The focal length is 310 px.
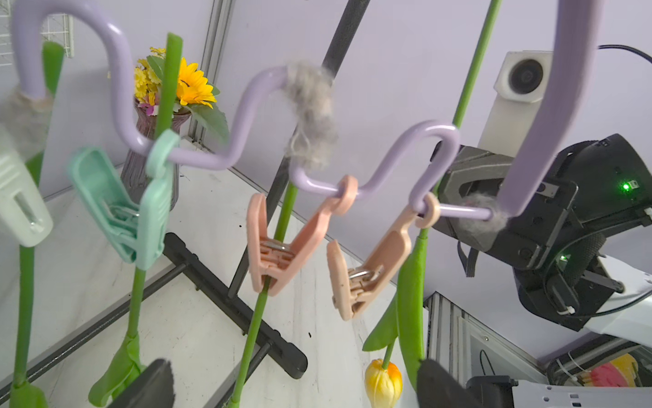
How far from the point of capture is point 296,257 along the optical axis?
0.401 ft

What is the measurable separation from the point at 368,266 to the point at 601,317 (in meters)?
0.302

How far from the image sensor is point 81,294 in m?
0.409

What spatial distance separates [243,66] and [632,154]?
25.94 inches

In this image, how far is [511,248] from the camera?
0.772ft

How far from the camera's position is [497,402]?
0.443 meters

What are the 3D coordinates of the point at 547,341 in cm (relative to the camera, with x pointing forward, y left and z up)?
(75.9, -50.1, -29.4)

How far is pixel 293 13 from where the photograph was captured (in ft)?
1.997

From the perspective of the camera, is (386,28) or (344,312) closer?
(344,312)

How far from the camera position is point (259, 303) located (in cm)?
14.4

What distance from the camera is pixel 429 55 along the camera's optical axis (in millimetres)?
569

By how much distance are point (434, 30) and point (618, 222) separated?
398 millimetres

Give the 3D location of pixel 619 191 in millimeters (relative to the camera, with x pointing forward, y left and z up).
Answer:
(278, -239, 10)

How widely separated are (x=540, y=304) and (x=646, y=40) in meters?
0.427

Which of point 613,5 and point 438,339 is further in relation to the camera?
point 438,339

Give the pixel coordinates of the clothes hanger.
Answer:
[565, 74]

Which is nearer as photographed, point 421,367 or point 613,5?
point 421,367

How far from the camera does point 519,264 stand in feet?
0.762
